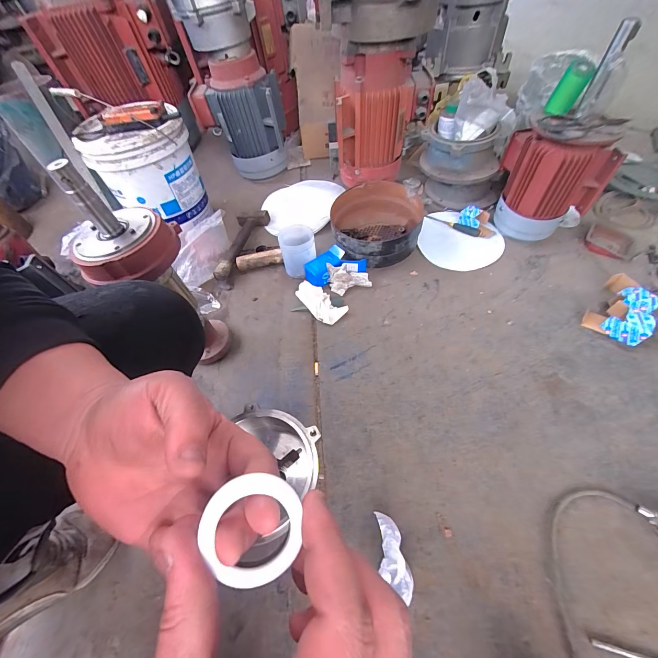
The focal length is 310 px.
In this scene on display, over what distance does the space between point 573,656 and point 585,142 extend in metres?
0.921

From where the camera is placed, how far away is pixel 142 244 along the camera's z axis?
48.1cm

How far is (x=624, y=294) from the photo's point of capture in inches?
28.38

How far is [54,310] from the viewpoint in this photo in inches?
10.90

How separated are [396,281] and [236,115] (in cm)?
74.2

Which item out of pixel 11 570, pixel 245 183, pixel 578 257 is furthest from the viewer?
pixel 245 183

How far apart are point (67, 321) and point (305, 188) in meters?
0.989

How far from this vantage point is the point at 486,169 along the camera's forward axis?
36.19 inches

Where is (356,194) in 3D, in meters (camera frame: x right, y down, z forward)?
(0.085, -0.407, 0.933)

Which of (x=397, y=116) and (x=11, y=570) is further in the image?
(x=397, y=116)

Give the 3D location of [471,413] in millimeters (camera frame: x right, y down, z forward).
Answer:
(290, 173, 631)

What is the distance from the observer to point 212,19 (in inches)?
33.63

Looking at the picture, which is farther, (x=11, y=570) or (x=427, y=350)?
(x=427, y=350)

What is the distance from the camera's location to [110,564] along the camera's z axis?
0.534 meters

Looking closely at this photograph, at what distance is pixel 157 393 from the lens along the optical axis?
0.603ft

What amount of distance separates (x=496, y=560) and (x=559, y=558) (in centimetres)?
9.2

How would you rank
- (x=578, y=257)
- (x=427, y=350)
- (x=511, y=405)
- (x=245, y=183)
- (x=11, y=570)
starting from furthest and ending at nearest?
(x=245, y=183)
(x=578, y=257)
(x=427, y=350)
(x=511, y=405)
(x=11, y=570)

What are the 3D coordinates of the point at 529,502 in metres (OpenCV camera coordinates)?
(0.345, 0.299, 0.532)

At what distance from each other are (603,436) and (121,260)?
2.945 feet

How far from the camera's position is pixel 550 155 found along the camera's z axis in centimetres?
71.6

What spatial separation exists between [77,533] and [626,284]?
125.0 cm

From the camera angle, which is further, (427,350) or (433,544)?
(427,350)

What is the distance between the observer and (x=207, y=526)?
0.455 feet
